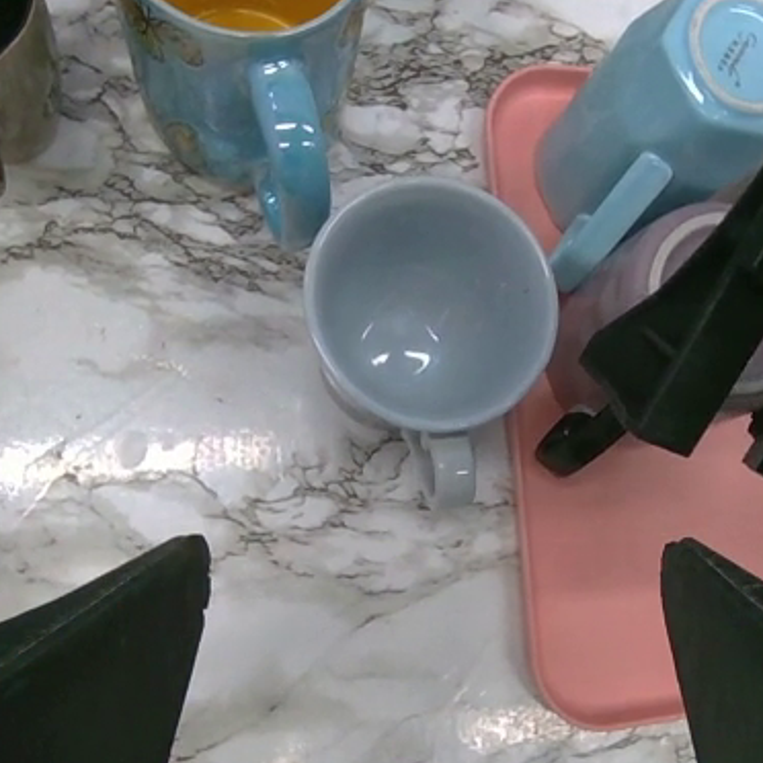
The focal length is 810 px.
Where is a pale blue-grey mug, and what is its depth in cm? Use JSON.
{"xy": [431, 292], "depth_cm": 31.3}
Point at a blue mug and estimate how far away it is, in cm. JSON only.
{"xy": [704, 81], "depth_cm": 27.9}
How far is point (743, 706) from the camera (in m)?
0.11
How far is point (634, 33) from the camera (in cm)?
29.4
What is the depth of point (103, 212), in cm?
33.3
